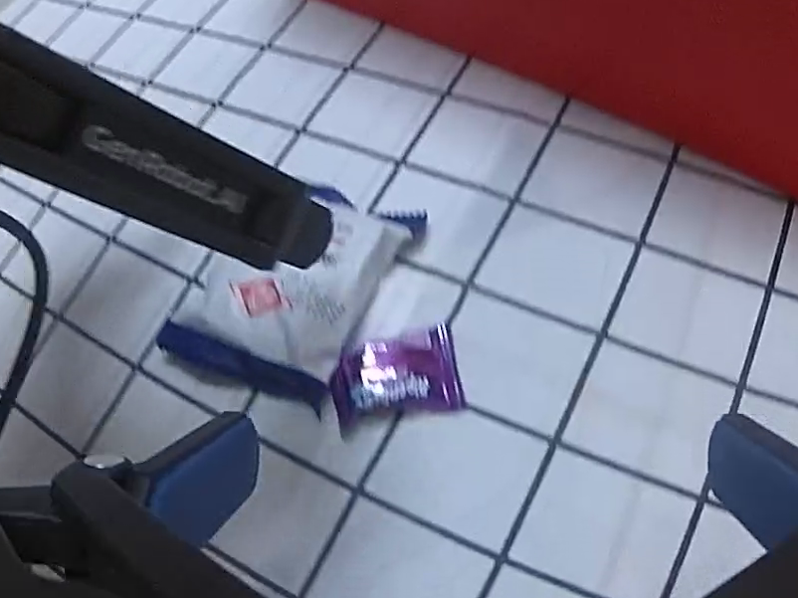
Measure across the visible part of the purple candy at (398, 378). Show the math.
Real size ≈ 4.1 cm
Edges: (331, 394), (456, 365)
Apparent size = √((456 - 331)² + (394 - 365)²) = 128 px
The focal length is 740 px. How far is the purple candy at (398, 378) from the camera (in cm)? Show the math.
Distance = focal length · real size / apparent size = 740 · 4.1 / 128 = 23.7 cm
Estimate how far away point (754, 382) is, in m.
0.224
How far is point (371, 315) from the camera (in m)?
0.247
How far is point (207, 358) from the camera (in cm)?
23.4
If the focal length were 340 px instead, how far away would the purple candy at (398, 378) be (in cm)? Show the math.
Distance = focal length · real size / apparent size = 340 · 4.1 / 128 = 10.9 cm
